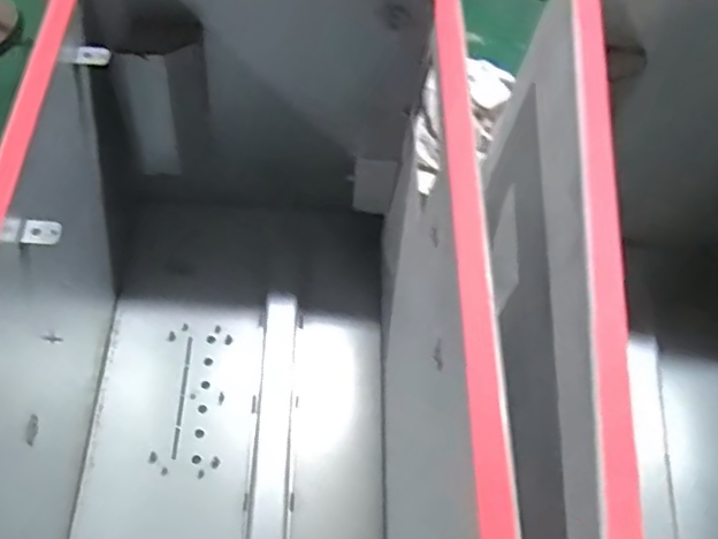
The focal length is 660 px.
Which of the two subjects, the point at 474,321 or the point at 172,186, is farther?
the point at 172,186

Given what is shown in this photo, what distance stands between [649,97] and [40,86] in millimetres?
531

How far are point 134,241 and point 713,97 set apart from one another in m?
0.57

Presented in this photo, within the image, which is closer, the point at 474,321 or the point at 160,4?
the point at 474,321

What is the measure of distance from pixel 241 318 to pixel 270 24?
0.34 metres

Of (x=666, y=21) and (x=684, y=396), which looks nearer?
(x=666, y=21)

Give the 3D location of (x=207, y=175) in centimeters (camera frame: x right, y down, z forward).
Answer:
(-18.2, -10.6, 77.4)

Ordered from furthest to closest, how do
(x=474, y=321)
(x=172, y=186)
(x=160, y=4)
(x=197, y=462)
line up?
(x=172, y=186), (x=160, y=4), (x=197, y=462), (x=474, y=321)

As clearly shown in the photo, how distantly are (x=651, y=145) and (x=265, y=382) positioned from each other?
1.401 ft

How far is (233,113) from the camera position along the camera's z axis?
2.453 ft

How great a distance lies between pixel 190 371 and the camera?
2.178 feet

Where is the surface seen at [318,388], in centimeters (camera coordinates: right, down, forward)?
(-4.6, 12.6, 67.9)

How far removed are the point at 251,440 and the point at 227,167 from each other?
33.1 cm

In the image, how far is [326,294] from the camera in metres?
0.87

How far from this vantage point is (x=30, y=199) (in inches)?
18.79

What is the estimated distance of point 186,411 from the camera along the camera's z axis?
63.8cm

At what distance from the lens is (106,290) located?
637 mm

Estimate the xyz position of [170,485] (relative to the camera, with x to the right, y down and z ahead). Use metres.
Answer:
(-0.184, 0.210, 0.595)

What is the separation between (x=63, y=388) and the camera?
545 millimetres

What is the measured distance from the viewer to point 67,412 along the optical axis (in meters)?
0.55

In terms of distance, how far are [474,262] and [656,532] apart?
38.5 centimetres

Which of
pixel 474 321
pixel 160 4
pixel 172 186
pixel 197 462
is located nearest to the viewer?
pixel 474 321

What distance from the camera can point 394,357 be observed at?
655 mm
